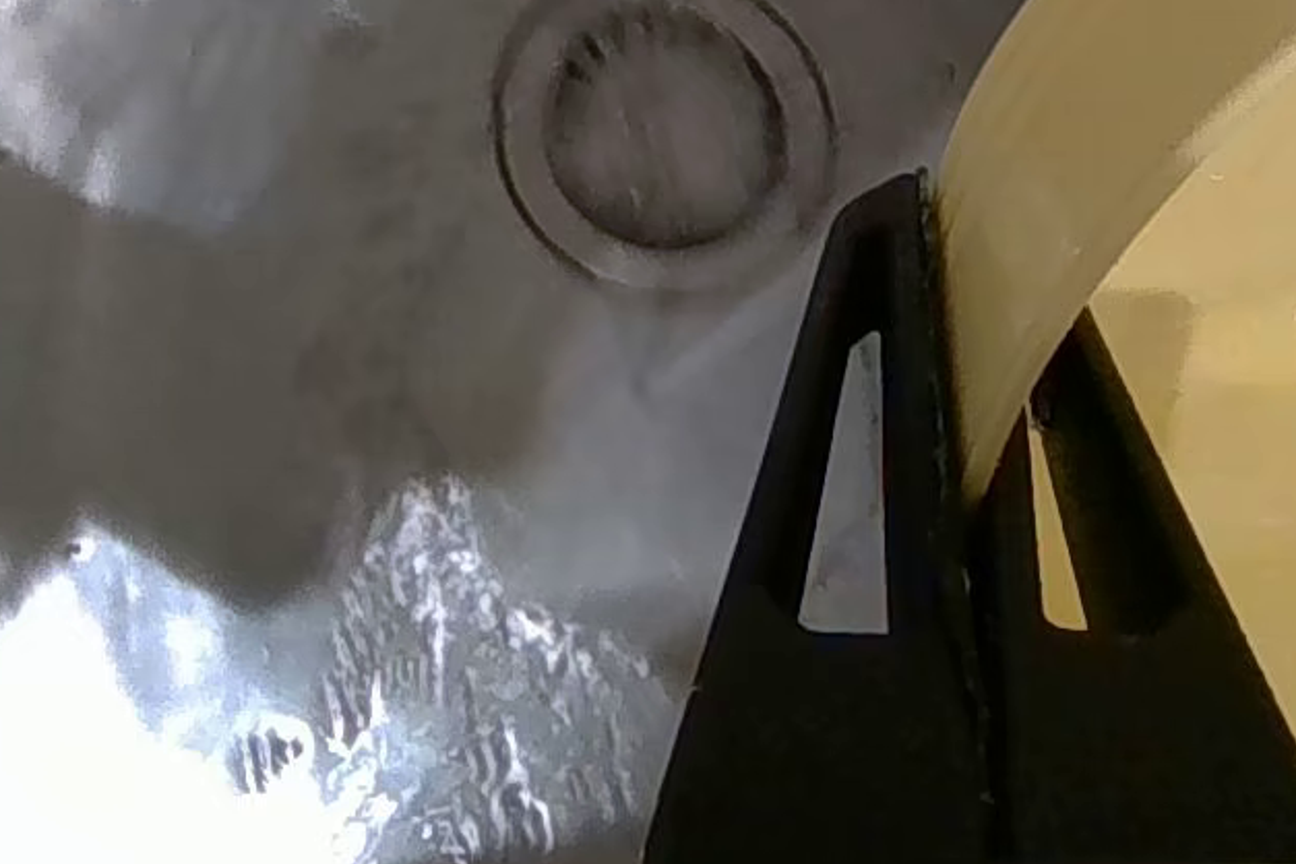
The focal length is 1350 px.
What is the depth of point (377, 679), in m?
0.388
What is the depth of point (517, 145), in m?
0.435
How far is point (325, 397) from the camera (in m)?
0.400
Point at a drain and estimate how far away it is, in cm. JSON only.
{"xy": [662, 112], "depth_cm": 45.5}
